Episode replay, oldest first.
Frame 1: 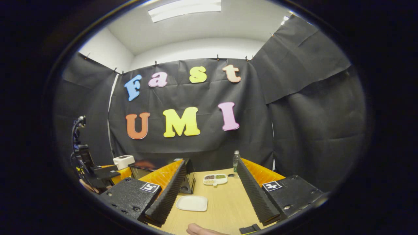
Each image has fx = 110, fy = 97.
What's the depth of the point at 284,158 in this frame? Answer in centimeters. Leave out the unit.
67.2
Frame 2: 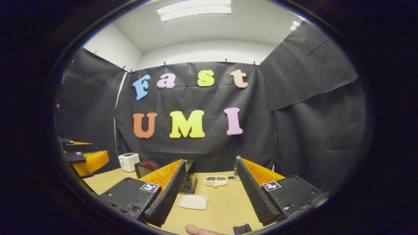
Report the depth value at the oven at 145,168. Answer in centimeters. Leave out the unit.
44.6
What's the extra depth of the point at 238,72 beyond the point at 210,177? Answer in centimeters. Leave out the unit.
44.7
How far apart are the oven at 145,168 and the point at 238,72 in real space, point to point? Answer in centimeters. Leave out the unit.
133.0
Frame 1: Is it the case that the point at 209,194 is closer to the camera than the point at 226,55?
Yes
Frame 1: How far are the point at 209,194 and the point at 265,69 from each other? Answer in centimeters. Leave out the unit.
128.2
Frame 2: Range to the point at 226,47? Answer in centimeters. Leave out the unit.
134.4
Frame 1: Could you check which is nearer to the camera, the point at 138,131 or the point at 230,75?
point at 138,131
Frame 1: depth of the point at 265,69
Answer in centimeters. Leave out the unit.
87.0
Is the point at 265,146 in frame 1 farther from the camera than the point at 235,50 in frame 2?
No
